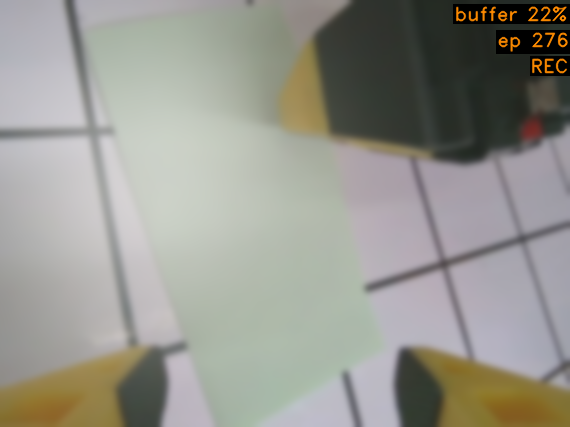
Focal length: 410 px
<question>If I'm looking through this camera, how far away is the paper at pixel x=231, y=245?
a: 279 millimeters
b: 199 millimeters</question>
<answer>b</answer>
